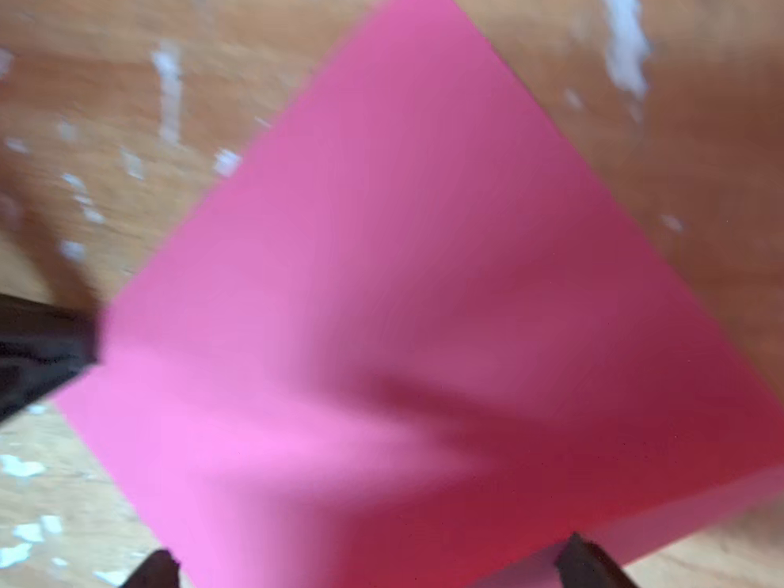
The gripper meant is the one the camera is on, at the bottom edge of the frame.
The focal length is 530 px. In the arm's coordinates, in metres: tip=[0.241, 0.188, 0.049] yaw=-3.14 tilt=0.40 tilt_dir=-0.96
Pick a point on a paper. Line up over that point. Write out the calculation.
Paper: pixel (418, 374)
Spot straight below the gripper: (412, 475)
Offset right in the picture ~ 0.001 m
Offset up in the picture ~ 0.024 m
Picture right, in the arm's axes = (cos(yaw), sin(yaw)) = (cos(-3.14), sin(-3.14)) = (-1.000, -0.002)
Picture up, in the arm's axes = (-sin(yaw), cos(yaw)) = (0.002, -1.000)
Move = offset right * picture right + offset up * picture up = 0.001 * (-1.000, -0.002) + 0.024 * (0.002, -1.000) = (-0.001, -0.024) m
Goal = tip + move = (0.241, 0.188) + (-0.001, -0.024) = (0.240, 0.164) m
Length of the move = sqrt((-0.001)**2 + (-0.024)**2) = 0.024 m
Lined up before moving (within 0.02 m)? 0.024 >= 0.02, so no
